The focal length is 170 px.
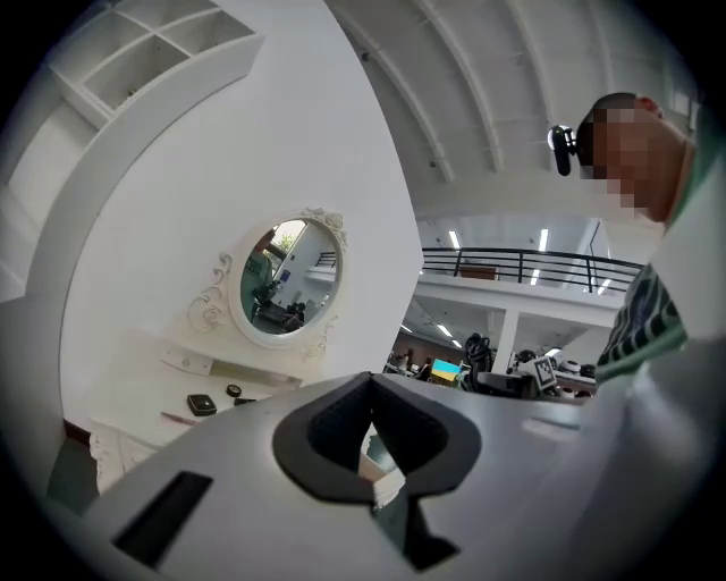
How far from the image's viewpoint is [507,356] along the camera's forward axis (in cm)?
211.9

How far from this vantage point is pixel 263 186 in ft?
1.89

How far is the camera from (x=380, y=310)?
1245 mm

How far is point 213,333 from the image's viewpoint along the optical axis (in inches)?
20.43

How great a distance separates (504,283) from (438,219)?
3.31m

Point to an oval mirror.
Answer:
(284, 279)

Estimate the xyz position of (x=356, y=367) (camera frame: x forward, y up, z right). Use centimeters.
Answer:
(114.7, -55.0, -5.9)

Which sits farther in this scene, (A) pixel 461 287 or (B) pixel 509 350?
(A) pixel 461 287

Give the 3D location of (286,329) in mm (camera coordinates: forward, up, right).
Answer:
(779, -197, -382)

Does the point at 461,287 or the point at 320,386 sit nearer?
the point at 320,386

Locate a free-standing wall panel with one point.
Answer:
(226, 136)

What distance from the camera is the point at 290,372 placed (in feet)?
2.19

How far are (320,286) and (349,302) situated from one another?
0.21m

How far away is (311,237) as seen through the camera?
2.638ft

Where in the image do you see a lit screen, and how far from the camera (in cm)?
(444, 371), 607.5 cm

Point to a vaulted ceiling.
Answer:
(478, 102)

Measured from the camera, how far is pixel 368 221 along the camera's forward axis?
101.7cm

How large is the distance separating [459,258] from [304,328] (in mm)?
3762

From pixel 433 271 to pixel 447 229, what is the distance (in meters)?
2.40

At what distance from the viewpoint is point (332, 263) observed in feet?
3.01

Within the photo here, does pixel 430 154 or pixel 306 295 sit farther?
pixel 430 154
